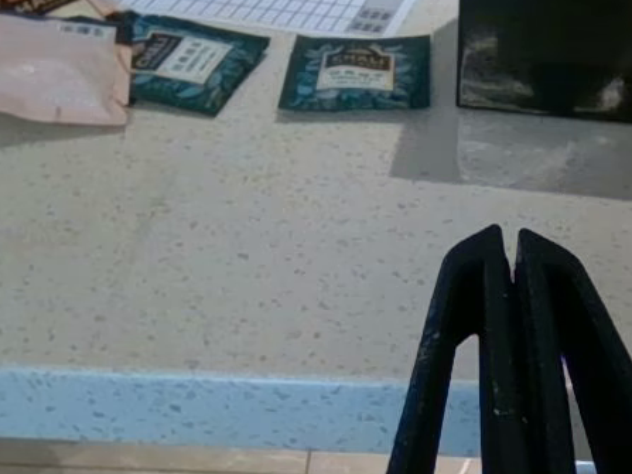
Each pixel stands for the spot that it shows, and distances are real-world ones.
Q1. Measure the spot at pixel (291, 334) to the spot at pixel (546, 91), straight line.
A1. 7.4 inches

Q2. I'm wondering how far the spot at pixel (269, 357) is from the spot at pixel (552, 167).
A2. 6.6 inches

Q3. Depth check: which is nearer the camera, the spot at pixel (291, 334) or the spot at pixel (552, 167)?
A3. The spot at pixel (291, 334)

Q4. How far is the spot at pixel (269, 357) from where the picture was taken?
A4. 12.9 inches

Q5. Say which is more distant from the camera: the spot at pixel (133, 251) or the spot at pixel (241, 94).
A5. The spot at pixel (241, 94)

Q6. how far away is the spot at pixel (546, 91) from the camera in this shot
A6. 17.3 inches

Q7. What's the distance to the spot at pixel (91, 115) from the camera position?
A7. 17.9 inches

